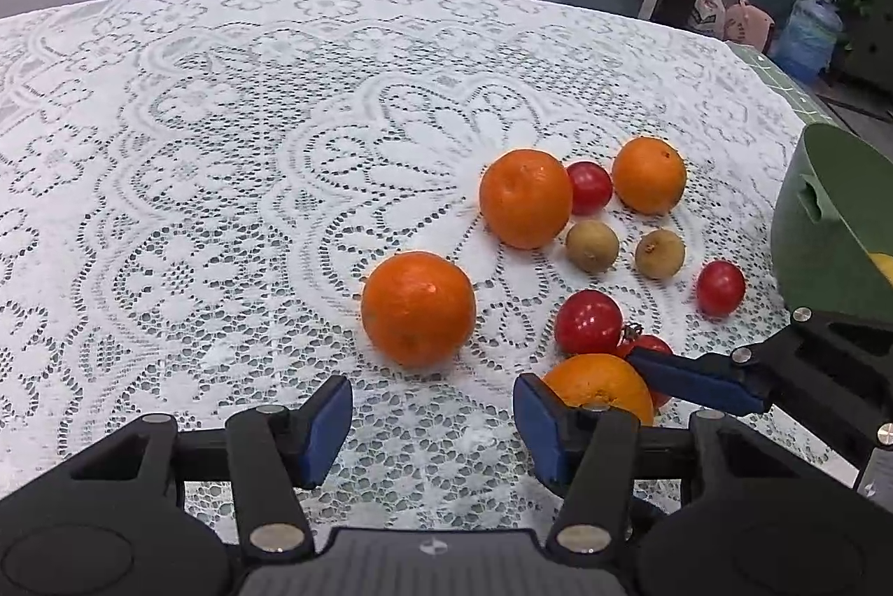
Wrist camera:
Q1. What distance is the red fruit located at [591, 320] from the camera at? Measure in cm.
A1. 20.7 centimeters.

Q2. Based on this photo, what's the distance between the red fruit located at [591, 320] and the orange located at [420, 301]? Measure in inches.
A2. 2.9 inches.

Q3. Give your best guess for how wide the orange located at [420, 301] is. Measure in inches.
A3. 1.7 inches.

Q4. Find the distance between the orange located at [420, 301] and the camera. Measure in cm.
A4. 18.3 centimeters.

